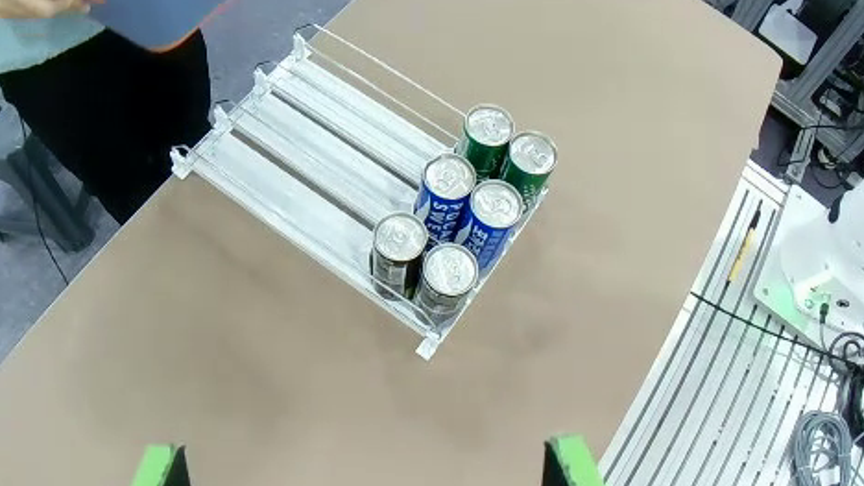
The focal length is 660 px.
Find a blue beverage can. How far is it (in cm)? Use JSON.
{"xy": [449, 176], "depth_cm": 63.4}
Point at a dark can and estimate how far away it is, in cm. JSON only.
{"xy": [399, 235], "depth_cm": 62.5}
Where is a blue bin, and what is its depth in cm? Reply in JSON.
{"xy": [154, 4], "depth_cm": 54.9}
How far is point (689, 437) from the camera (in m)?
0.809
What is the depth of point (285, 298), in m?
0.726
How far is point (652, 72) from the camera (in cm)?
88.8
